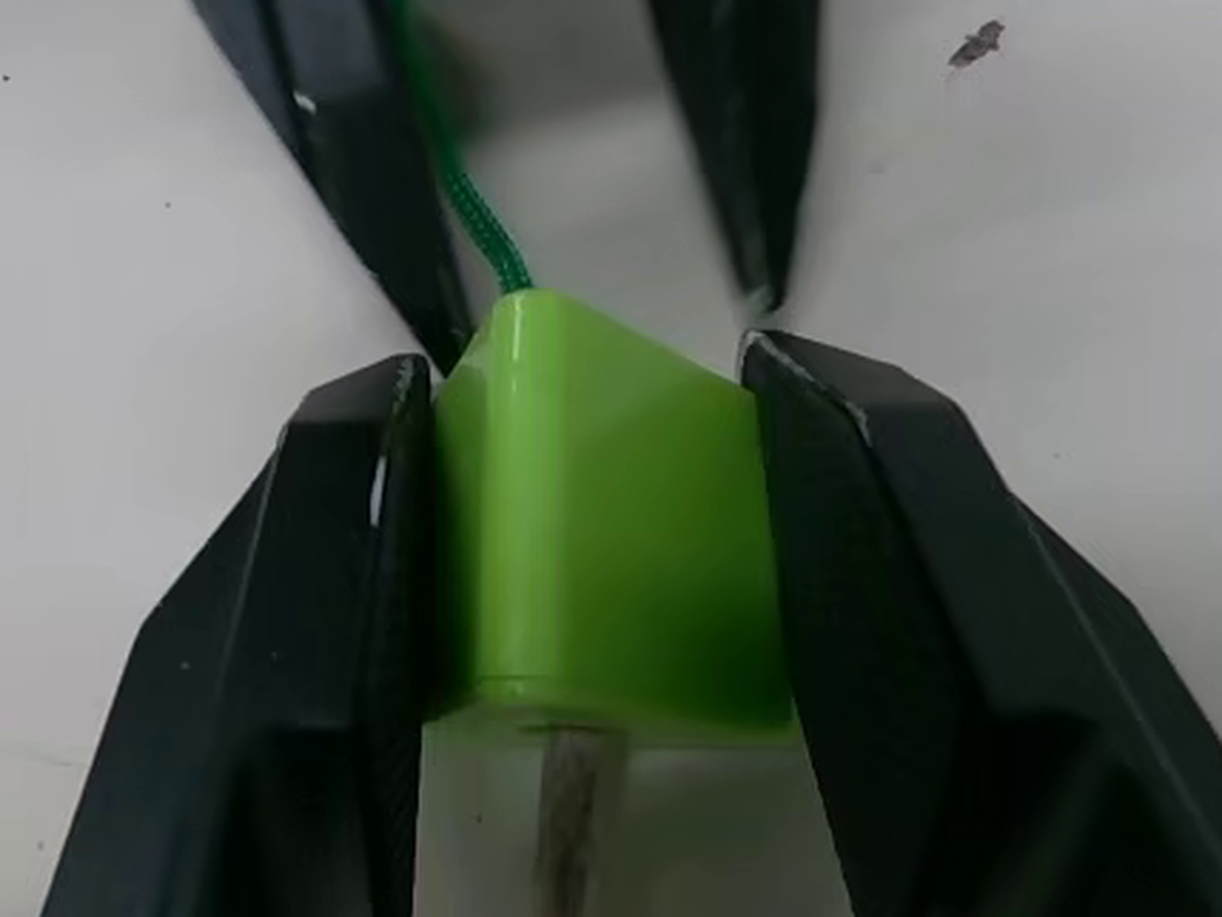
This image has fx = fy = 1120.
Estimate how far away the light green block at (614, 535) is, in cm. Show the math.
Physical size ≈ 3.0 cm
Endpoints: (612, 319), (616, 729)
Size in pixels = √((616 − 612)² + (729 − 319)²) = 410 px
Depth = focal length × physical size / size in pixels = 1120 × 3.0 / 410 = 8.2 cm
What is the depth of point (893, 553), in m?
0.067
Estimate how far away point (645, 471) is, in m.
0.082
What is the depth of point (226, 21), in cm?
9.4
